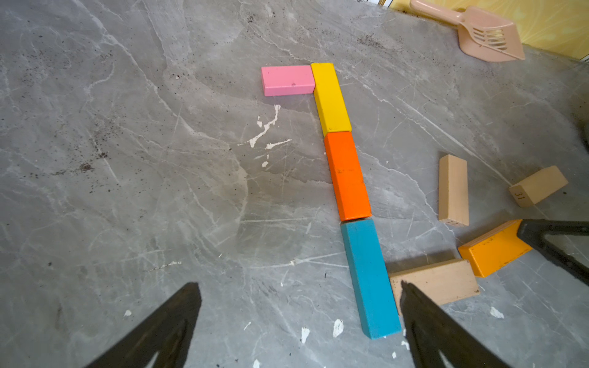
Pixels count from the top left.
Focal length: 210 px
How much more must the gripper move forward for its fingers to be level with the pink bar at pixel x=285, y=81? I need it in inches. 7.7
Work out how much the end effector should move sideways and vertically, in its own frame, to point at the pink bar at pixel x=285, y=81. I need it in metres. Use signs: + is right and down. (-0.012, -0.075)
